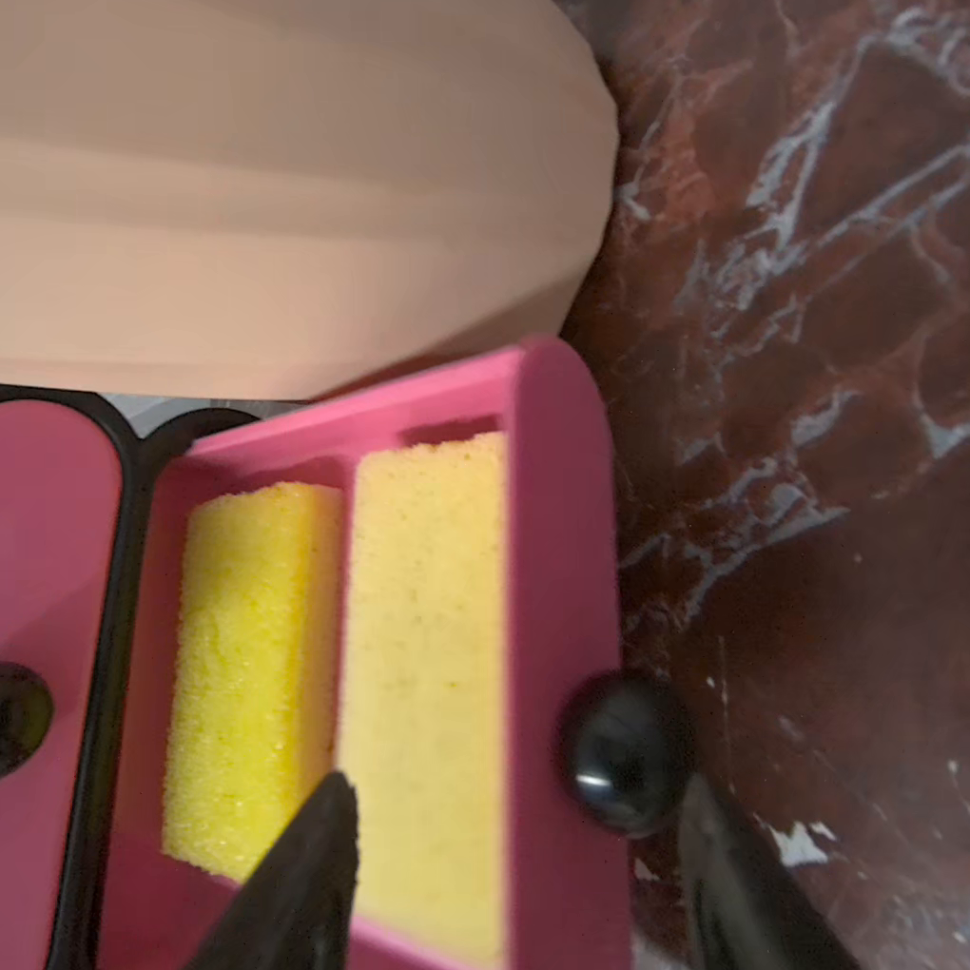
Reading across the image the way English is read, which one comes later, the pale yellow sponge at (423, 698) or the bright yellow sponge at (250, 668)?
Answer:
The pale yellow sponge
Seen from the wrist camera, if the arm fetches the bright yellow sponge at (250, 668) and brings it back to the gripper's starting point, is the trip back a move to the left?
Answer:
No
